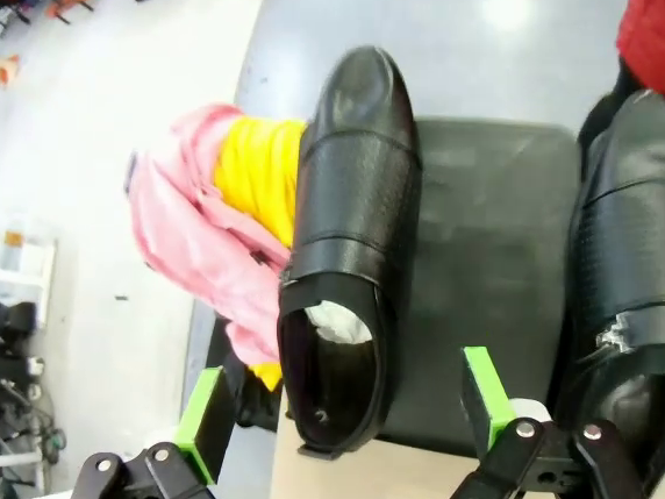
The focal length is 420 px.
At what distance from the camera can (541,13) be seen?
4.137ft

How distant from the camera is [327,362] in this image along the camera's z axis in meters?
0.28

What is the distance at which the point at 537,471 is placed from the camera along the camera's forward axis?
0.276ft

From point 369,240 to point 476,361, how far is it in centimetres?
12.9

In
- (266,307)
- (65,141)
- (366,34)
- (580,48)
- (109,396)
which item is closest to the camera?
(266,307)

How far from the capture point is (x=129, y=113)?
77.08 inches

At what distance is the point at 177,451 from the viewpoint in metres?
0.09

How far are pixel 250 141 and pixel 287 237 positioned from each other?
0.17 metres

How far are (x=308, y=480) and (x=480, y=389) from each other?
1.175 ft

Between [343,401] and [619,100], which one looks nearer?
[343,401]

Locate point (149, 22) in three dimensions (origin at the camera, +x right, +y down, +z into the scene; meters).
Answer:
(-1.079, -1.325, 2.066)

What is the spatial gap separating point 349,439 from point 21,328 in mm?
2461

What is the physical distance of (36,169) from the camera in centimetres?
223.7

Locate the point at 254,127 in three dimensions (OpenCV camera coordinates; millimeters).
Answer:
(-131, -203, 675)

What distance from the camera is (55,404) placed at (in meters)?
1.85

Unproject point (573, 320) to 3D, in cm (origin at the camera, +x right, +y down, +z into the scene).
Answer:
(15.7, 4.6, 24.2)

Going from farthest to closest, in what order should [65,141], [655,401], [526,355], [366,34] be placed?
[65,141], [366,34], [526,355], [655,401]

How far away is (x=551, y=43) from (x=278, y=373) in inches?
54.48

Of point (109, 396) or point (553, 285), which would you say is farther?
point (109, 396)

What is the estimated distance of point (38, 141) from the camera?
2.30 meters

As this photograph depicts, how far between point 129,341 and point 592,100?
204.3 cm

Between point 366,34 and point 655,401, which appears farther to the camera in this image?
point 366,34

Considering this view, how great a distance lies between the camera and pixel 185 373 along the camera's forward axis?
1547mm
